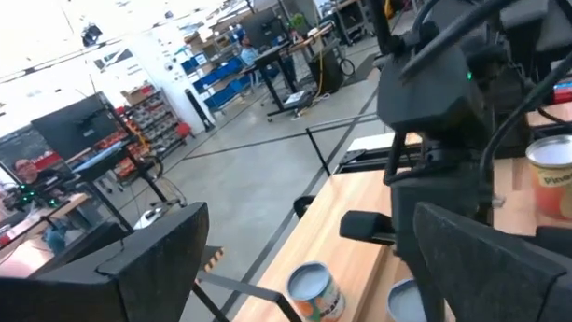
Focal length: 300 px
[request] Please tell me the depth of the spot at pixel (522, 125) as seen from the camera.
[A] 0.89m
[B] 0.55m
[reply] B
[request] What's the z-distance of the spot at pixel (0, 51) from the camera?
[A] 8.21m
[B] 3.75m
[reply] B
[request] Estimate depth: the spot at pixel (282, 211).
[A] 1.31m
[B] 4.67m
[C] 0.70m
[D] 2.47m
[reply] D
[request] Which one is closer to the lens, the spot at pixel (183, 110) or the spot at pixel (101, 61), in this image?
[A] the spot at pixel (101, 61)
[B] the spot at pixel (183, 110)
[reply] A
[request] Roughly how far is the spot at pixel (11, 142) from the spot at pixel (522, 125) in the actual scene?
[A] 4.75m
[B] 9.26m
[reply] A
